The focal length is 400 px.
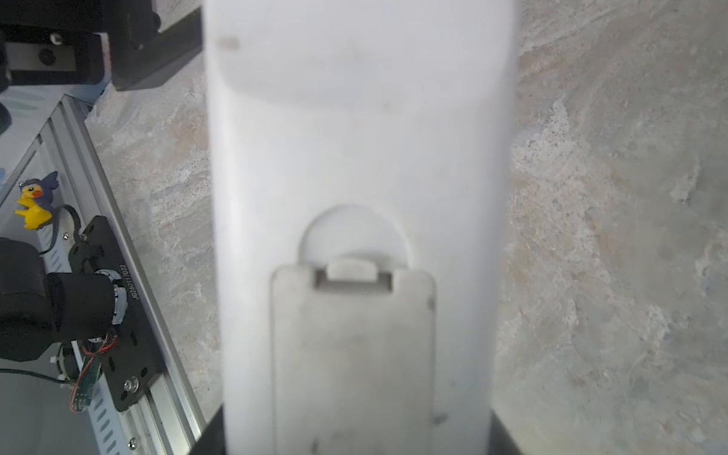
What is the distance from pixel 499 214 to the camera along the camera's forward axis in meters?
0.06

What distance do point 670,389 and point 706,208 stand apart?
0.09 m

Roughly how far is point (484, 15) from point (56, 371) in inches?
23.22

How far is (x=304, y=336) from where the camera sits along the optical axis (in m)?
0.06

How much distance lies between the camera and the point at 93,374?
0.43m

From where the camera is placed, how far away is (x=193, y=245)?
399mm

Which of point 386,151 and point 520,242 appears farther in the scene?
point 520,242

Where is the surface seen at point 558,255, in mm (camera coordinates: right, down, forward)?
(119, 15, 256)

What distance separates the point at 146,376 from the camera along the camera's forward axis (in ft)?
1.30

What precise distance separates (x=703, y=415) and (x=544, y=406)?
75 mm

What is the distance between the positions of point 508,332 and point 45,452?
1.703 feet

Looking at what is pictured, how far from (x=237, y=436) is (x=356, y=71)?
0.06 metres

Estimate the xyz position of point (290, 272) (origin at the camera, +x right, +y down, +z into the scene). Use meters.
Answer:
(-0.011, 0.006, 0.061)

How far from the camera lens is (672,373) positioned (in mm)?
227

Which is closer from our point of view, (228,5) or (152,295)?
(228,5)

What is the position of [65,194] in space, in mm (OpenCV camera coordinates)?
(-393, -42, 516)

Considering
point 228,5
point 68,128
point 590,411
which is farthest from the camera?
point 68,128

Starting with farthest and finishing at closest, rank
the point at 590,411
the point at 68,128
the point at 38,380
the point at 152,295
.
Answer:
the point at 68,128, the point at 38,380, the point at 152,295, the point at 590,411

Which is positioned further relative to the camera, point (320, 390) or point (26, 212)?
point (26, 212)

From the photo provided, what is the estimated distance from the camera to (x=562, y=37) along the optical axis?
266mm

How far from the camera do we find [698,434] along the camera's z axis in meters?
0.22

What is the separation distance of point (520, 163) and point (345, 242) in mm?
239

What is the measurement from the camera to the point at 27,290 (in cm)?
33.4
